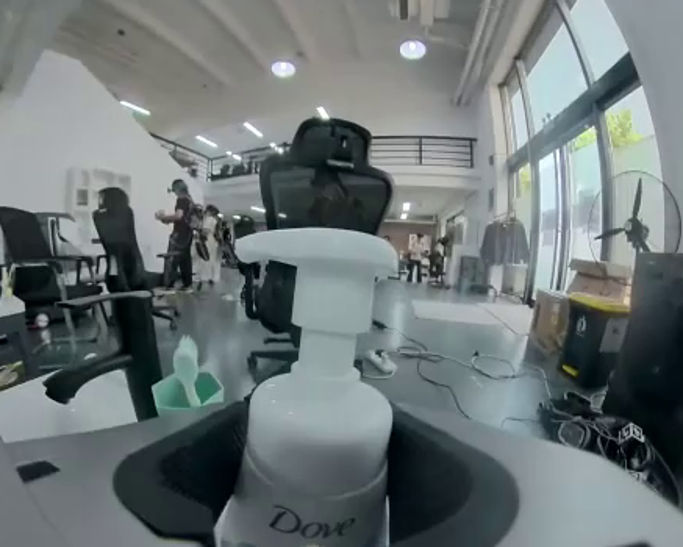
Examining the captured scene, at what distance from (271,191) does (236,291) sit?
3.212 metres

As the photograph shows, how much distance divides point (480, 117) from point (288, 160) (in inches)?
263.93

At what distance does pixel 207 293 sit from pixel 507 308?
4.822m

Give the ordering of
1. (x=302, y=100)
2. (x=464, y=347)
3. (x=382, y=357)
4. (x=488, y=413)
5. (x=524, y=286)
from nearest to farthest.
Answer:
(x=488, y=413) < (x=382, y=357) < (x=464, y=347) < (x=524, y=286) < (x=302, y=100)

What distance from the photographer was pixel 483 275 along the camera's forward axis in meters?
5.212

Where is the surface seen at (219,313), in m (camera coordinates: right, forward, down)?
(-1.341, 2.385, 0.432)

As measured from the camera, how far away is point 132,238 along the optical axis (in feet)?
4.656

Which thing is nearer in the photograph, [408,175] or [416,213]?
[408,175]

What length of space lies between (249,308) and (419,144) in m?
6.406

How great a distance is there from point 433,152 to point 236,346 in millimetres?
6457

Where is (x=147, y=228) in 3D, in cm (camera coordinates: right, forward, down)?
(-344.6, 345.0, -86.8)

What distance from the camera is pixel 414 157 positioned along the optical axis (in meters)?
5.888

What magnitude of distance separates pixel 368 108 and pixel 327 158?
6.380 metres

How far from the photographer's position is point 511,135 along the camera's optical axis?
4241mm

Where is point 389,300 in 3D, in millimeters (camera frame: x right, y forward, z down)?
(742, 3593, 412)

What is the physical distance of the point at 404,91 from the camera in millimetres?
5445

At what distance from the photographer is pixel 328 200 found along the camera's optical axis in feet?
2.856

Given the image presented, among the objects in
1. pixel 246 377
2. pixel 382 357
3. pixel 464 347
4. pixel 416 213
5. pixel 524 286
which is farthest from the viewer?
pixel 416 213

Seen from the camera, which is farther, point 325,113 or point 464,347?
point 325,113

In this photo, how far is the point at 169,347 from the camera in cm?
143.4

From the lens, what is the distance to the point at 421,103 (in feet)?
18.138

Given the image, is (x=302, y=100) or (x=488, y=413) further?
(x=302, y=100)

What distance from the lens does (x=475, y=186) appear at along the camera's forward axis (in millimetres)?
5566
